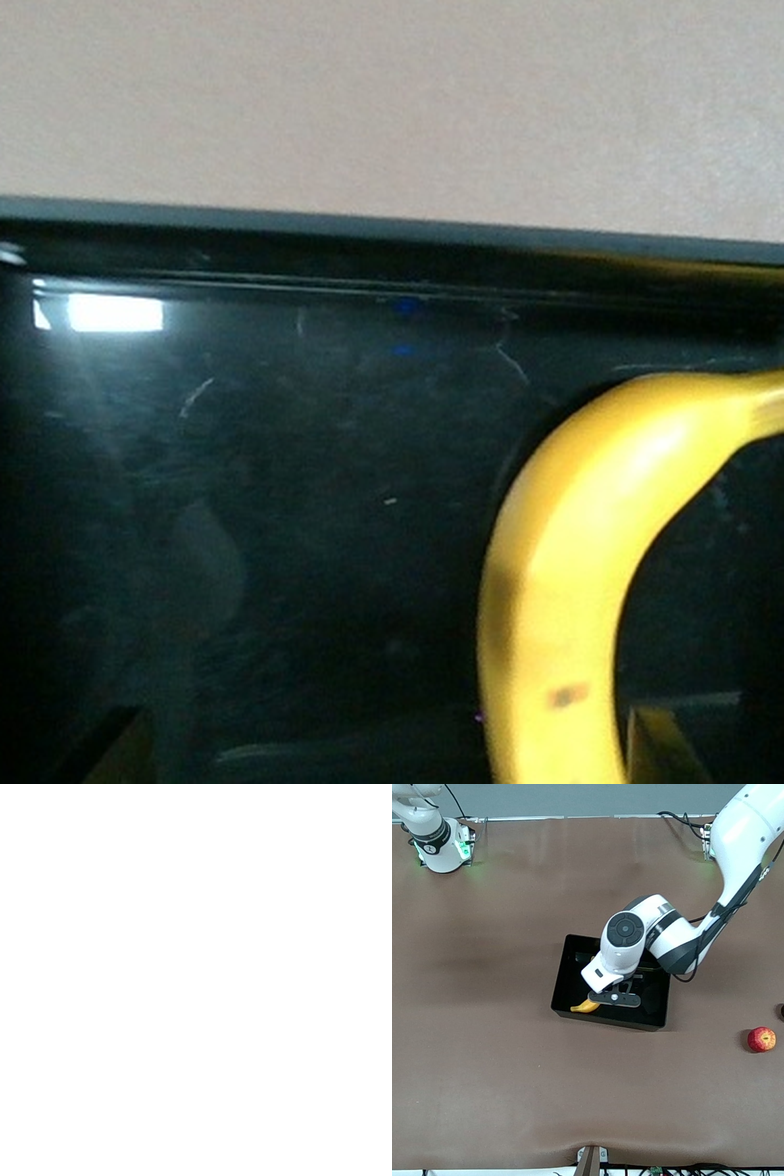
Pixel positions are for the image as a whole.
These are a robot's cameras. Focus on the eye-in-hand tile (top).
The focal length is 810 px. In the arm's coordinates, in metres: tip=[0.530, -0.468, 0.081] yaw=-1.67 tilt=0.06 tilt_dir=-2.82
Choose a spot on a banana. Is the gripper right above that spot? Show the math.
Banana: pixel (571, 626)
Spot straight below the gripper: (402, 611)
Gap right in the image ≈ 0.045 m
Gap up in the image ≈ 0.009 m
Image right, in the arm's axes = (cos(yaw), sin(yaw)) = (cos(-1.67), sin(-1.67)) = (-0.099, -0.995)
Image up, in the arm's axes = (-sin(yaw), cos(yaw)) = (0.995, -0.099)
Move = gap right · image right + gap up · image up = 0.045 · (-0.099, -0.995) + 0.009 · (0.995, -0.099) = (0.004, -0.046) m
New position = tip + move = (0.530, -0.468) + (0.004, -0.046) = (0.534, -0.514) m
Distance to move = √(0.004² + (-0.046)²) = 0.046 m
Lined up (within 0.02 m)? 0.046 ≥ 0.02, so no
